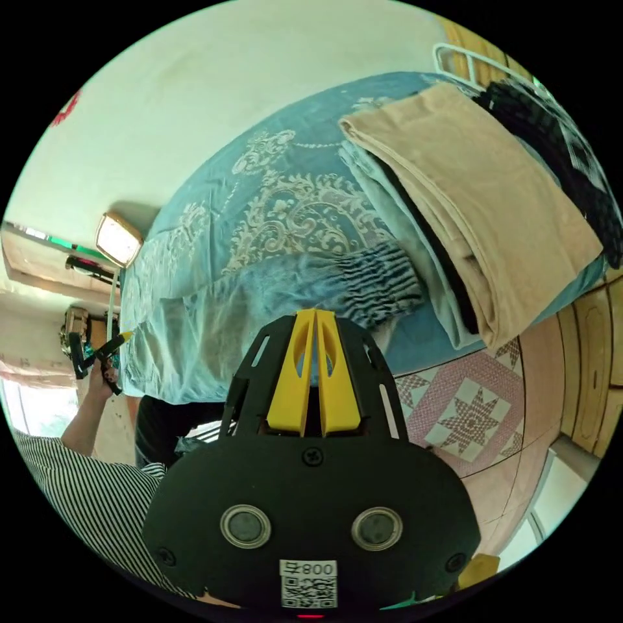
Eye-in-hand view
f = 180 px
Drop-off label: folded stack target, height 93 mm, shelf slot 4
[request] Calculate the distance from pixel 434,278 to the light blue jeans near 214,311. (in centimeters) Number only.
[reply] 40.5
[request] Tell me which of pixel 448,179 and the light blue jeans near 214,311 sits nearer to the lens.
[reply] pixel 448,179
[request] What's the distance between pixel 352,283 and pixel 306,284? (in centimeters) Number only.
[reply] 6.4
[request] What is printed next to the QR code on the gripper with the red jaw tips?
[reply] The jaw tips are yellow, not red; the label reads 008 with a character beside it.
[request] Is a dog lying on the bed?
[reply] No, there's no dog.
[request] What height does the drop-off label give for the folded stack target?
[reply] 93 mm
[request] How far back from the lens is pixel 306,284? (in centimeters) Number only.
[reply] 25.4
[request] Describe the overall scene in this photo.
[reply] A black gripper with yellow jaws is held over a bed with a blue patterned cover, where a garment is laid out beside a stack of folded clothes. A person in a striped top is at the left, with a hand near another black and yellow tool. A pale wall is behind the bed, and a tiled floor shows at the lower right.
